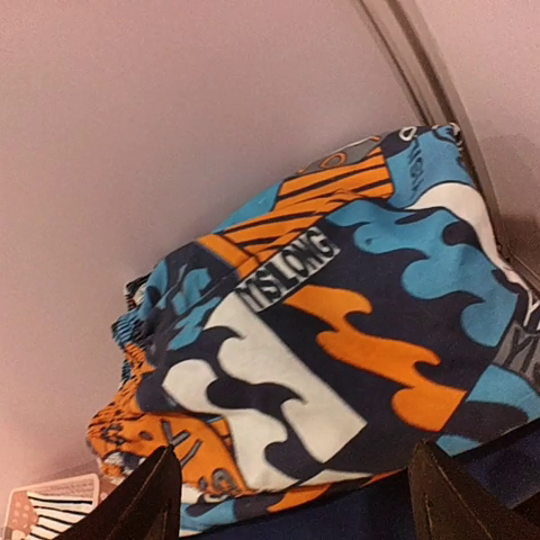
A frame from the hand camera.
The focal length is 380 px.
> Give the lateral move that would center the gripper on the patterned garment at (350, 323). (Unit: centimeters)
right 2.2 cm
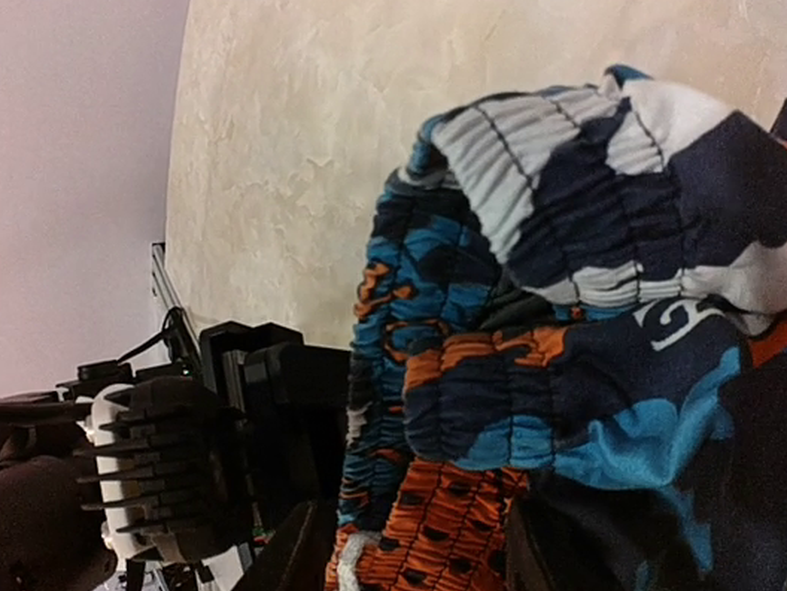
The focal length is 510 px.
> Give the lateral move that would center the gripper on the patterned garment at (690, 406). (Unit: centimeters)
right 4.0 cm
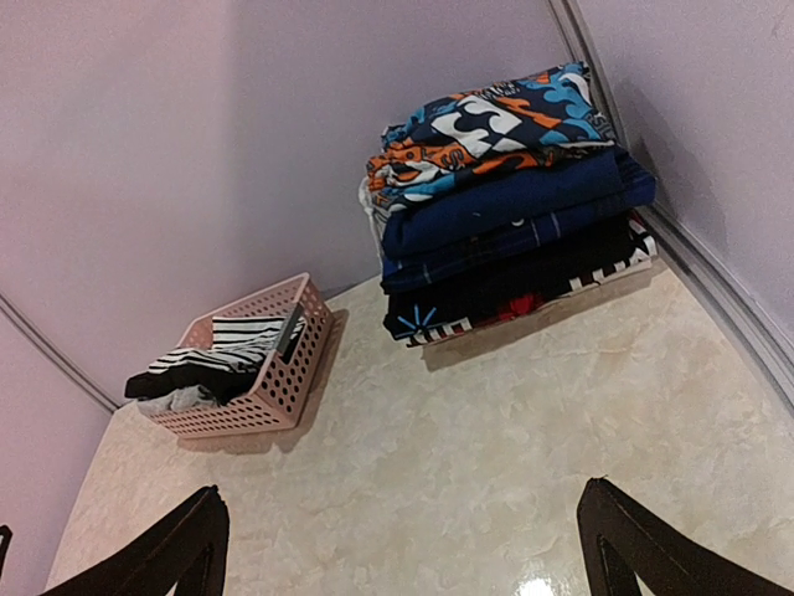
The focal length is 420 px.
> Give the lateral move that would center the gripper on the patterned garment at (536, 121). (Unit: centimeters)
right 11.9 cm
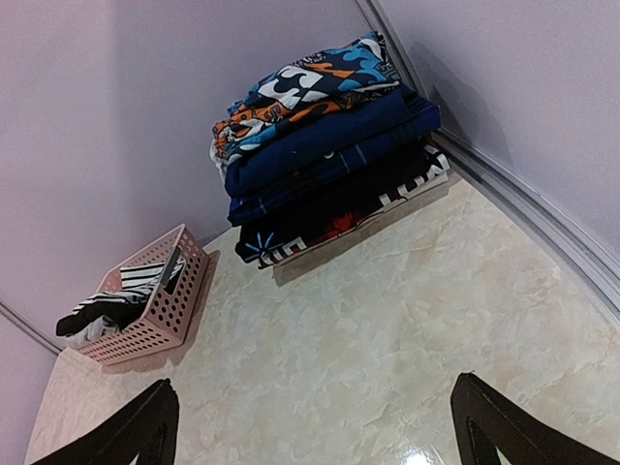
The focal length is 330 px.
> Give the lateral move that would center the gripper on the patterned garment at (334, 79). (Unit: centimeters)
right 2.5 cm
